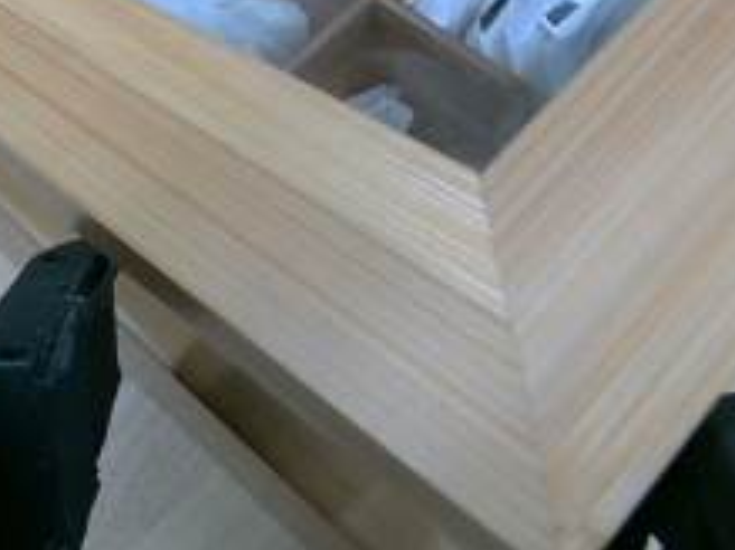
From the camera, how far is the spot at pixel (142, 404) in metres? 0.179
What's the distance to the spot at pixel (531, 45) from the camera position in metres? 0.148
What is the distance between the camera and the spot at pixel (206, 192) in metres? 0.084
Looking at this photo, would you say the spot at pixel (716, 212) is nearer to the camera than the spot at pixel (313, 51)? Yes.
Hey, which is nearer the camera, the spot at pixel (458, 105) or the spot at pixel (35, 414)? spot at pixel (35, 414)
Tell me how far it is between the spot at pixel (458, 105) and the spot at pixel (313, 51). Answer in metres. 0.030
